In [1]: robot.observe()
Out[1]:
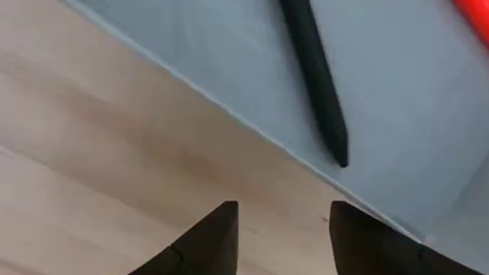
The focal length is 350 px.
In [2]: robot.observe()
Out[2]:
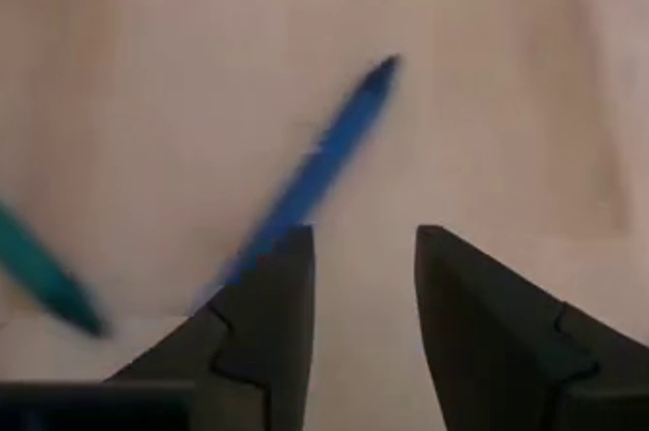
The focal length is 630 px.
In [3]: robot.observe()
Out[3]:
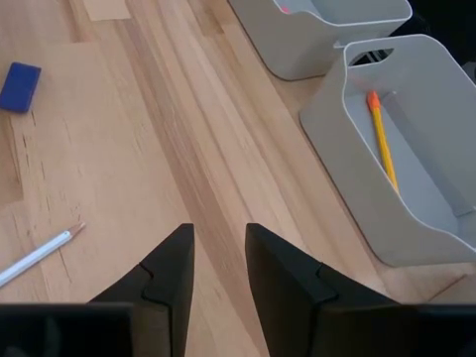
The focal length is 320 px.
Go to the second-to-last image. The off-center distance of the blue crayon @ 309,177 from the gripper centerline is 1 centimetre left.
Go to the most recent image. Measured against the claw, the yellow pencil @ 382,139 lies right.
